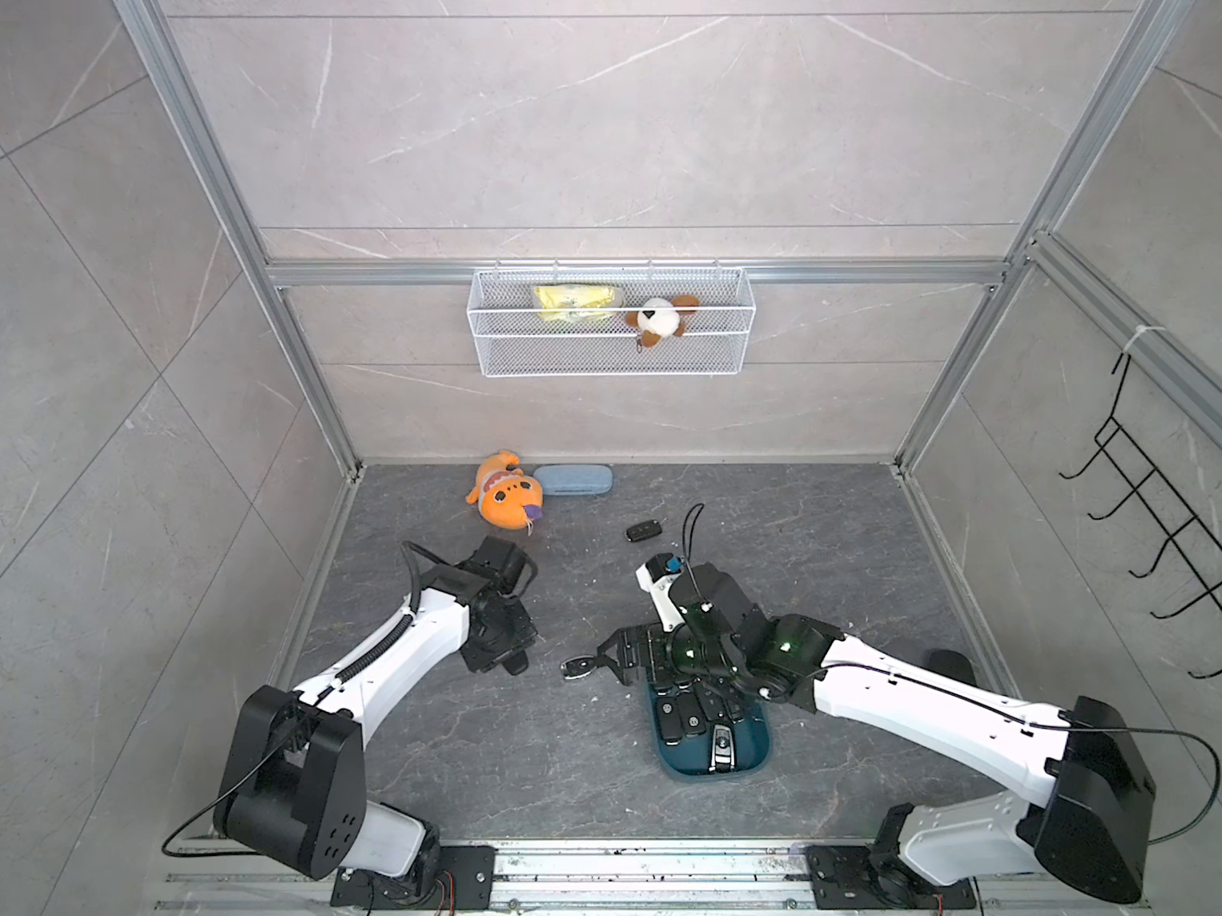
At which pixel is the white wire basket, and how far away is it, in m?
(518, 331), 0.899 m
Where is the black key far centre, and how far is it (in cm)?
(649, 529), 110.0 cm
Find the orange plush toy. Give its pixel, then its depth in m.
(508, 498), 1.067 m
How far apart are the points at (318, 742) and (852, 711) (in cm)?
44.5
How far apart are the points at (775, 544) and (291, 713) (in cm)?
86.6
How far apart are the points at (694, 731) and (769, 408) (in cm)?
64.6
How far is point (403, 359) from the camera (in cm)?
107.3
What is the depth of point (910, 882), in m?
0.644
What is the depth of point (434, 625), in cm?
56.4
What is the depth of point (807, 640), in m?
0.560
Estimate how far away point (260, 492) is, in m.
0.958
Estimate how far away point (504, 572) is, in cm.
71.4
